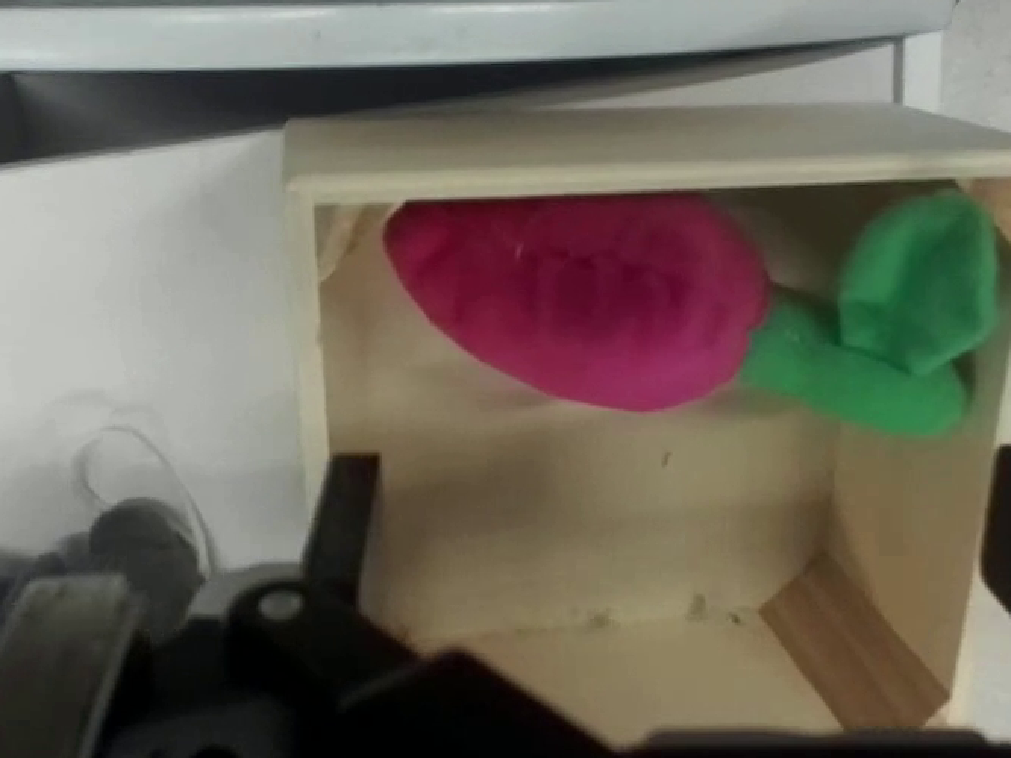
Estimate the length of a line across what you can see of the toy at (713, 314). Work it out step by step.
Physical span ≈ 9.7 cm
Opposite edges: (429, 318), (995, 312)
Apparent span = √((995 - 429)² + (318 - 312)²) = 566 px
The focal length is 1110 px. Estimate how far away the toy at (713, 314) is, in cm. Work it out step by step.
Distance from the camera = focal length · physical span / apparent span = 1110 · 9.7 / 566 = 19.0 cm
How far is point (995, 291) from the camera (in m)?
0.191
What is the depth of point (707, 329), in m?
0.191
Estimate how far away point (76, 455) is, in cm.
24.7
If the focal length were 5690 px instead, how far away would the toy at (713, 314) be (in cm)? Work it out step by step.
Distance from the camera = focal length · physical span / apparent span = 5690 · 9.7 / 566 = 97.5 cm
